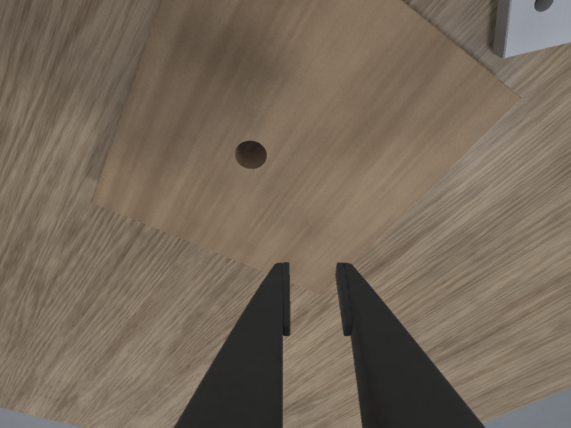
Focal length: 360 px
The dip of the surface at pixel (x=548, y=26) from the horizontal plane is 0 deg.
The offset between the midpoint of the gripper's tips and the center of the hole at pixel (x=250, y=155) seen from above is 1 inch.
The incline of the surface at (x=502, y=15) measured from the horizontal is 90 deg.
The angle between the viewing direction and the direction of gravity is 38 deg.
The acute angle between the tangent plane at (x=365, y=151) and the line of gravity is 90 deg.
